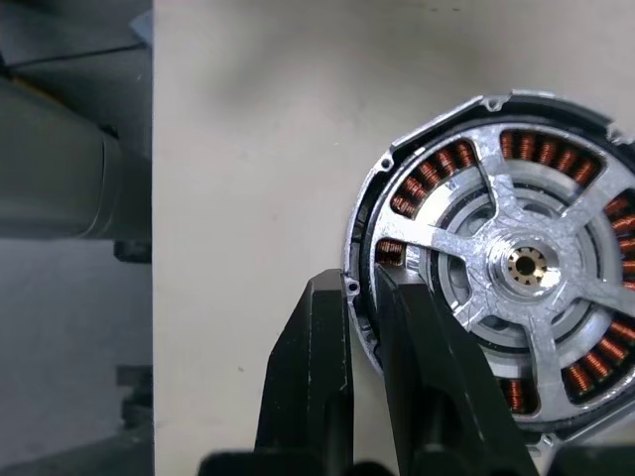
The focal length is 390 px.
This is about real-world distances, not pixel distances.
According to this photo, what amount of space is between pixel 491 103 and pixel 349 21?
59 millimetres

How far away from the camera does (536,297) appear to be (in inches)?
4.07

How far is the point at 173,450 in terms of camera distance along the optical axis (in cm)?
10.8

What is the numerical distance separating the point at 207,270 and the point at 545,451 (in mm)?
105

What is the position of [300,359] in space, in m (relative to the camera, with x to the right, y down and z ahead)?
(-0.002, 0.020, 0.064)

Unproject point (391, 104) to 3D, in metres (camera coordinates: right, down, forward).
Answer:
(0.027, -0.046, 0.136)

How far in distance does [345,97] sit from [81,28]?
0.93 metres

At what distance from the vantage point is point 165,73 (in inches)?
4.87

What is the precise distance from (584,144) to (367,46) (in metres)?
0.08

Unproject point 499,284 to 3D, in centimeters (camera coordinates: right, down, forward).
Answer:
(5.0, 1.3, 10.5)

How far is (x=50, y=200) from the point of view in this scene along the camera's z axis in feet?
0.77

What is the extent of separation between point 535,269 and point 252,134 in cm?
9.2

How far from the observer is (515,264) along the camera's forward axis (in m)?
0.10

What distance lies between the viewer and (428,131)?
114mm

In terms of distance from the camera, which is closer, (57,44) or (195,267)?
(195,267)

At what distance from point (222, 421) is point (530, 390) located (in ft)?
0.28

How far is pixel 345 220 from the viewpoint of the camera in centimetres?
12.9

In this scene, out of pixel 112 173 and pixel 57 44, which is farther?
pixel 57 44

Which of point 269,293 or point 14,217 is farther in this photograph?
point 14,217

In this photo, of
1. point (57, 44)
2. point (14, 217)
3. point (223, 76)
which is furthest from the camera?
point (57, 44)

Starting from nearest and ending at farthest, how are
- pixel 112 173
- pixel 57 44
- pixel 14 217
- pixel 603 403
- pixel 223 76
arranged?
pixel 603 403 < pixel 223 76 < pixel 14 217 < pixel 112 173 < pixel 57 44

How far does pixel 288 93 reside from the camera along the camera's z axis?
0.427 ft

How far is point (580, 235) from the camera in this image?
0.11 m
